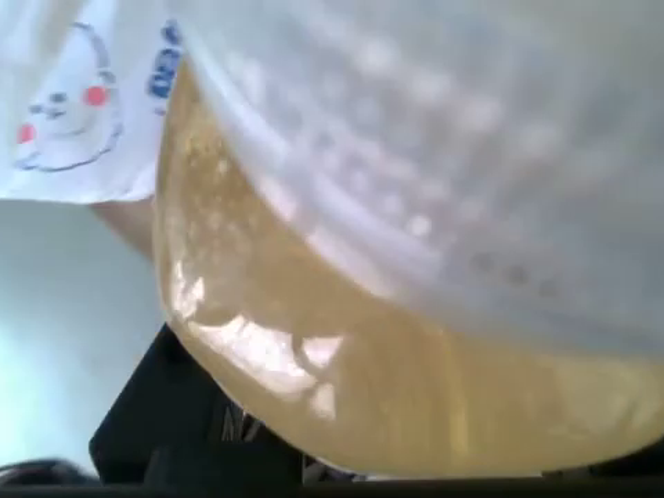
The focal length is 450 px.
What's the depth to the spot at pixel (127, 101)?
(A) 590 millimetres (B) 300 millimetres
B

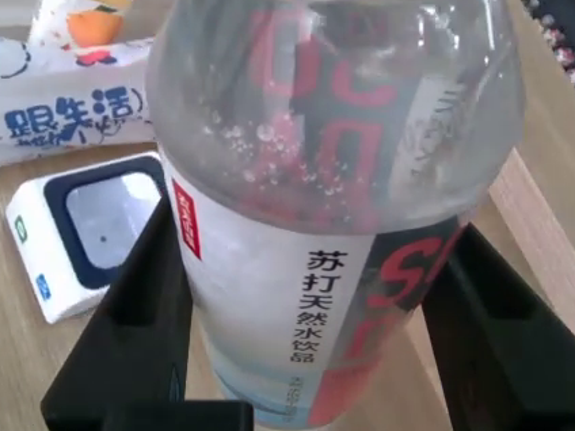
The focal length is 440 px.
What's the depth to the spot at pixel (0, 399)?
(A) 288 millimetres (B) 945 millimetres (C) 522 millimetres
A

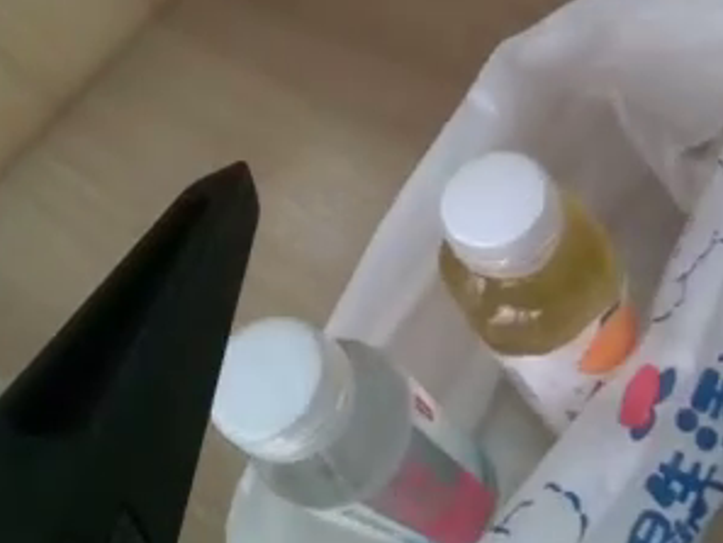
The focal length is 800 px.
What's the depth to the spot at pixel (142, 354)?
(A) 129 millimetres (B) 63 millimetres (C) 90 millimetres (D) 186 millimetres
C

